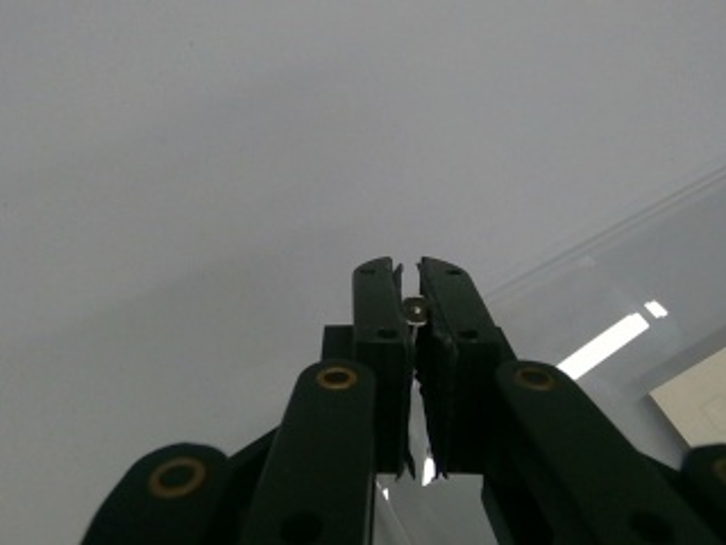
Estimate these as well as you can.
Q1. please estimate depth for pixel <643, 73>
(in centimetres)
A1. Depth: 20.6cm.

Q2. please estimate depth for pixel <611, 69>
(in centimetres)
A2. Depth: 20.6cm.

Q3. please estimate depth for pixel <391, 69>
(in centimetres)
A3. Depth: 19.7cm.

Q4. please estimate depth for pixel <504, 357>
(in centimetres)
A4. Depth: 8.1cm.

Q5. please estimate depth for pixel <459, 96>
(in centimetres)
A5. Depth: 19.4cm.

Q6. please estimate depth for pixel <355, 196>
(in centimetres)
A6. Depth: 17.2cm.

